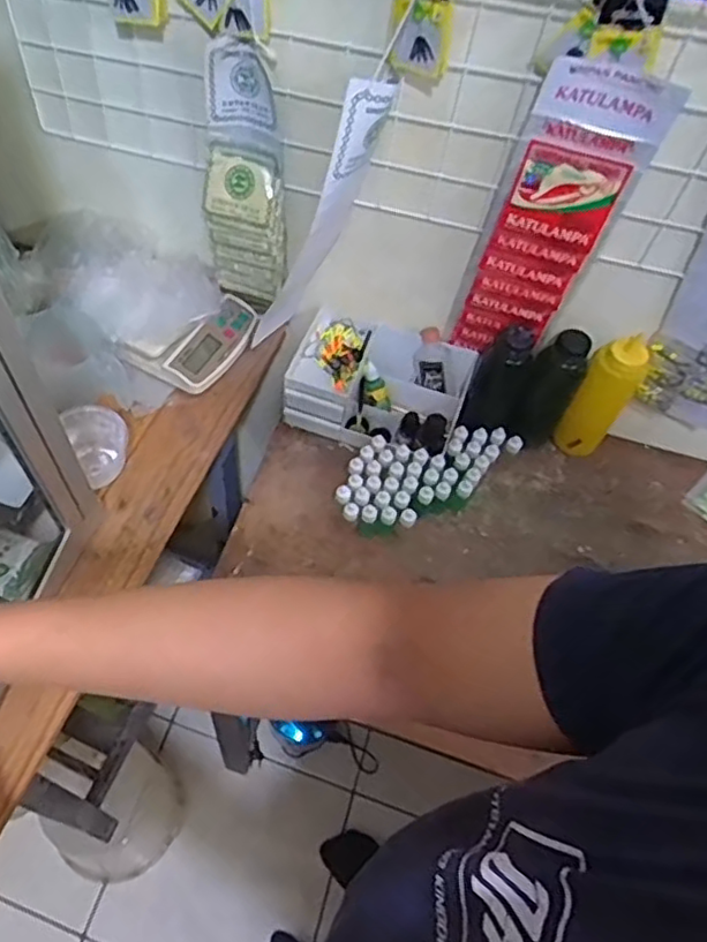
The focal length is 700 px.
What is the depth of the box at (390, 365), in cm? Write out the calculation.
Endpoints: (290, 361), (458, 414)
Actual size ≈ 23.8 cm
Apparent size = √((458 - 290)² + (414 - 361)²) = 176 px
Depth = focal length · actual size / apparent size = 700 · 23.8 / 176 = 94.7 cm
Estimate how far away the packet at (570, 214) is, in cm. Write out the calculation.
Endpoints: (632, 67), (462, 347)
Actual size ≈ 34.8 cm
Apparent size = √((632 - 462)² + (347 - 67)²) = 328 px
Depth = focal length · actual size / apparent size = 700 · 34.8 / 328 = 74.3 cm
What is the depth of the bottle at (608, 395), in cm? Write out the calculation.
Endpoints: (637, 334), (569, 456)
Actual size ≈ 17.5 cm
Apparent size = √((637 - 569)² + (456 - 334)²) = 140 px
Depth = focal length · actual size / apparent size = 700 · 17.5 / 140 = 87.5 cm
